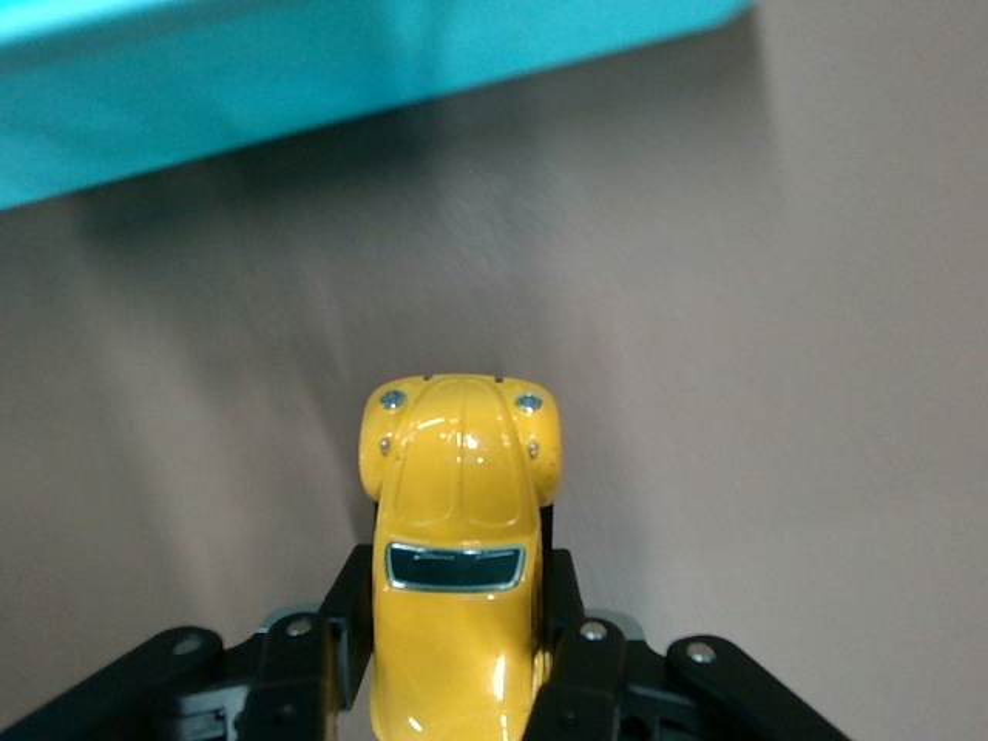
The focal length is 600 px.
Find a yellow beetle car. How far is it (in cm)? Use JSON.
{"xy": [460, 451], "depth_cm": 13.4}
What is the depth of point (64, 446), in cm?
18.2
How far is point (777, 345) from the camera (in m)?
0.19
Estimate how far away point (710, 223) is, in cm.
17.8
